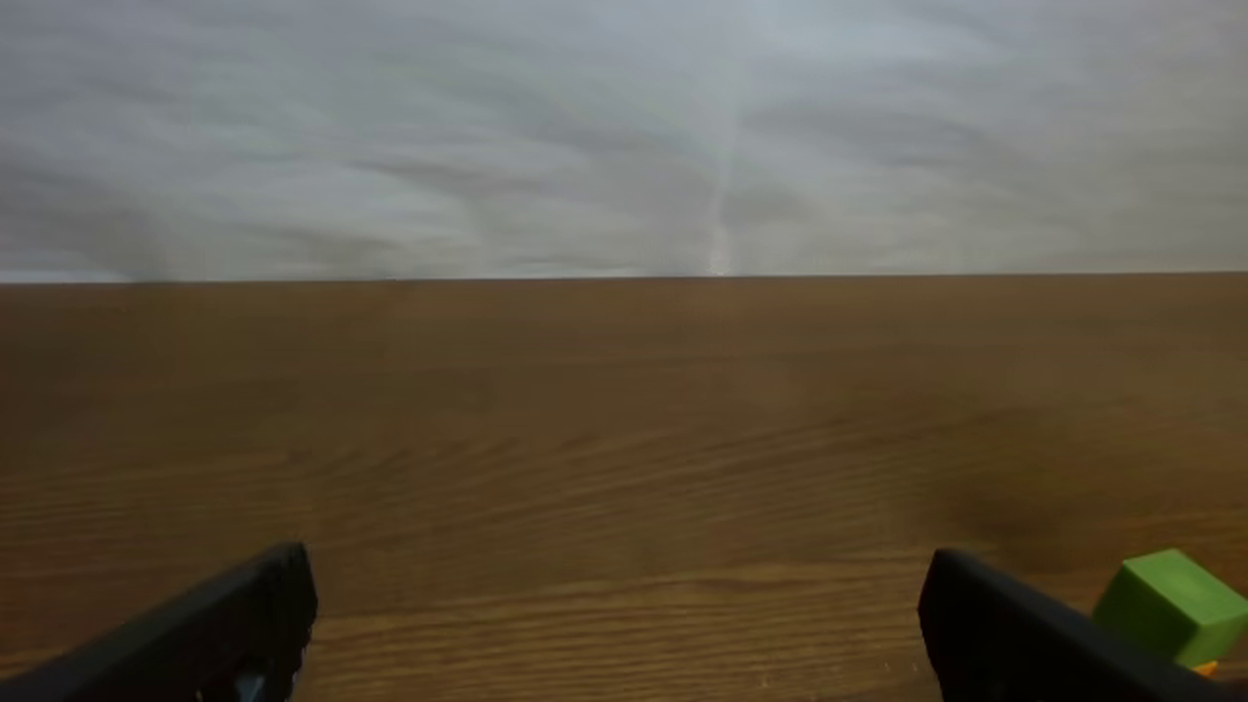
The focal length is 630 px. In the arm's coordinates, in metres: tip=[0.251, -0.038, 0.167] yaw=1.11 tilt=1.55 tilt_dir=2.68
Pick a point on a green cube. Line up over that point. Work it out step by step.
Green cube: pixel (1167, 605)
Where the gripper would land: below the image
Offset right in the image ≈ 0.191 m
Offset up in the image ≈ 0.090 m
Image right, in the arm's axes = (cos(yaw), sin(yaw)) = (cos(1.11), sin(1.11)) = (0.445, 0.896)
Image up, in the arm's axes = (-sin(yaw), cos(yaw)) = (-0.896, 0.445)
Move = offset right * image right + offset up * image up = 0.191 * (0.445, 0.896) + 0.090 * (-0.896, 0.445) = (0.004, 0.211) m
Goal = tip + move = (0.251, -0.038) + (0.004, 0.211) = (0.255, 0.173) m
Distance to move = sqrt(0.004^2 + 0.211^2) = 0.211 m
Lined up before the move (within 0.02 m)? 0.211 >= 0.02, so no
